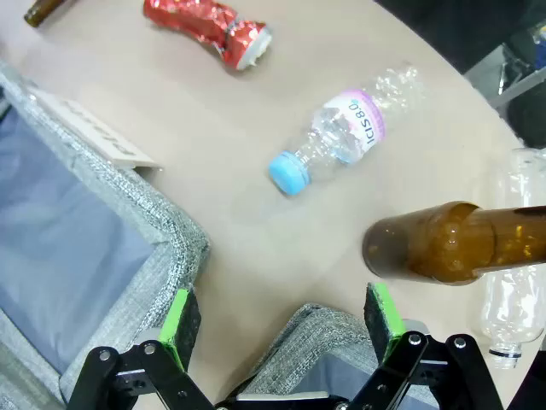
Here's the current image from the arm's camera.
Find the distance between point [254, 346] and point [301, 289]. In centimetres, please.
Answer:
6.2 centimetres.
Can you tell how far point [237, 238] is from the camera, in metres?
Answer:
0.250 metres.
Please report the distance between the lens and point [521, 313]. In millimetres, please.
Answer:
281 millimetres.
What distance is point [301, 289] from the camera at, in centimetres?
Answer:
25.2 centimetres.
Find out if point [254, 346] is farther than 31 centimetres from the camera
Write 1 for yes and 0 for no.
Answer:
0
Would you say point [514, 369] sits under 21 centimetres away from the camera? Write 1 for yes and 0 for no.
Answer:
0
